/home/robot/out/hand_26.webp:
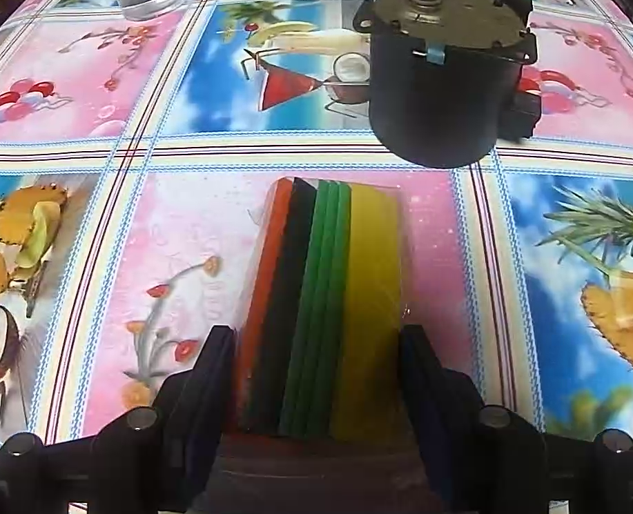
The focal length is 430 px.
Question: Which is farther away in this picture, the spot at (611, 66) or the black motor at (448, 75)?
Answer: the spot at (611, 66)

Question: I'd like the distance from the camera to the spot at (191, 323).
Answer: ~5.5 inches

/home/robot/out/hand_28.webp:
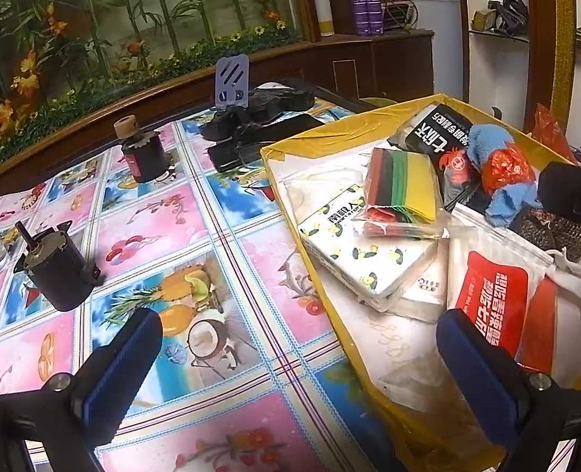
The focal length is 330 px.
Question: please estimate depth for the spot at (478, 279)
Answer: ~6.0 inches

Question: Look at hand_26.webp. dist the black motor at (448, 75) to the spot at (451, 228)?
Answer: ~2.2 inches

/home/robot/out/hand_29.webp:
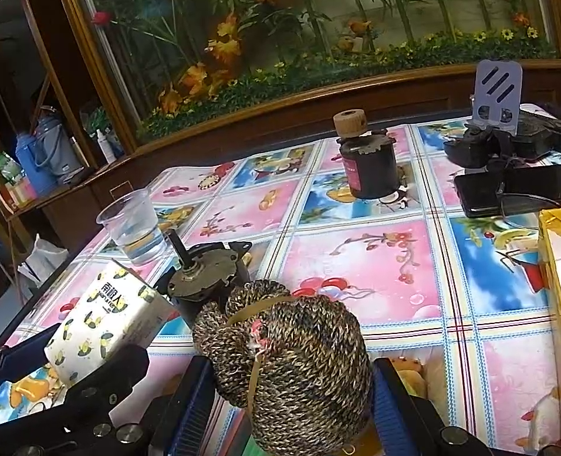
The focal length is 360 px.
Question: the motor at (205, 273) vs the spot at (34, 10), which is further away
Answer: the spot at (34, 10)

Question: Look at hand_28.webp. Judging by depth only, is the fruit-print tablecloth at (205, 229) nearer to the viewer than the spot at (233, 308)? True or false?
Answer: false

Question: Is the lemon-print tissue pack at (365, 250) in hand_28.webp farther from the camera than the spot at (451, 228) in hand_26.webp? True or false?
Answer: true

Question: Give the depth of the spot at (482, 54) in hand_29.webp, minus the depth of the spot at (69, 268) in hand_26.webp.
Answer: 34.9 inches

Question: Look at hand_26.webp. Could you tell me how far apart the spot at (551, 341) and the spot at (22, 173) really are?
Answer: ~9.7 inches

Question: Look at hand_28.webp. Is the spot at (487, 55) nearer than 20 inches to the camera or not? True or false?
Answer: false

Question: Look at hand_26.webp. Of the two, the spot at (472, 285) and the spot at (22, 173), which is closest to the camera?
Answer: the spot at (472, 285)

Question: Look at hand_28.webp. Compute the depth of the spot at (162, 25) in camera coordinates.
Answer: ~43.1 inches

